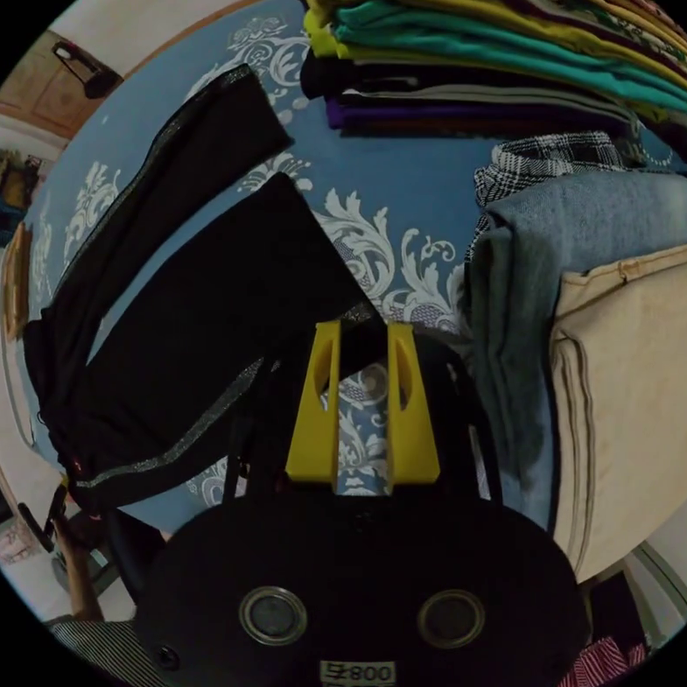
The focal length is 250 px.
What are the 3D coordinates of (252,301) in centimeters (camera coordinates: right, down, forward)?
(-7.2, -3.2, 18.4)

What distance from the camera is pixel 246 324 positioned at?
187 mm

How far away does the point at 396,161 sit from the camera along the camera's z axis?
15.2 cm

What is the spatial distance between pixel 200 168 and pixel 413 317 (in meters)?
0.241

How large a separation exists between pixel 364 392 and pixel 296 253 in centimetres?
11.5

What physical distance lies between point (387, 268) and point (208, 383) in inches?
7.02

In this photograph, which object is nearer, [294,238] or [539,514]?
[539,514]

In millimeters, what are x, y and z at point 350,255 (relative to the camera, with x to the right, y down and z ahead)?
(5, -62, 168)

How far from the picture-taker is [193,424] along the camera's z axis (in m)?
0.209

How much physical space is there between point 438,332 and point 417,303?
0.026 meters

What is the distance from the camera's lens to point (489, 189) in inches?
4.46

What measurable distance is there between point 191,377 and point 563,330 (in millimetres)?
263

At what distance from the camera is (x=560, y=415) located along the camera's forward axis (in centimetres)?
7.8

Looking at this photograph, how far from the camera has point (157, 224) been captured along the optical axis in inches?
7.57

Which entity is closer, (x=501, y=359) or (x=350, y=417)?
(x=501, y=359)

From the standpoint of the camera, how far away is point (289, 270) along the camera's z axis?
0.580ft

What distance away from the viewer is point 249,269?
0.181 m

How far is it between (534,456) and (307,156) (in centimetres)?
25.6

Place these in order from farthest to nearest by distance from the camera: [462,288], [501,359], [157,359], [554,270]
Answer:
1. [157,359]
2. [462,288]
3. [501,359]
4. [554,270]

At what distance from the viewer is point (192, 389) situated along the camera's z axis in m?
0.204

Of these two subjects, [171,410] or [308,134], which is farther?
[171,410]

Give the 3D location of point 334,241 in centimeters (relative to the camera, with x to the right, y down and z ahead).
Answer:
(-0.7, -7.3, 16.9)

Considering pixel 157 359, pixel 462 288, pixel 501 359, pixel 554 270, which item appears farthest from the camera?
pixel 157 359
